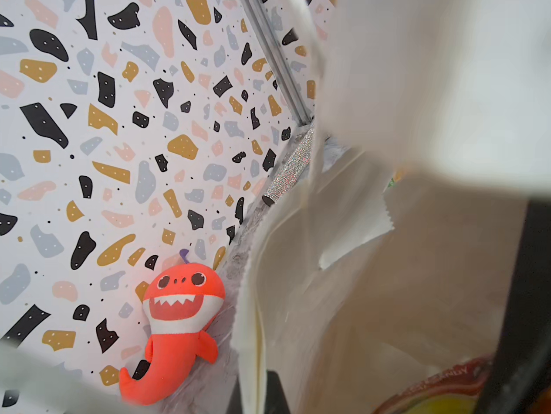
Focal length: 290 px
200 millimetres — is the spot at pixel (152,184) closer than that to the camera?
No.
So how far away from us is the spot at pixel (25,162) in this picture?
It's about 35.6 centimetres away.
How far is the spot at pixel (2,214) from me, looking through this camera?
Somewhere near 33.7 centimetres.
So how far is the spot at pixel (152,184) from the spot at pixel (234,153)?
It's about 20.3 centimetres.
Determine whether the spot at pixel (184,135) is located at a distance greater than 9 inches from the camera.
Yes.
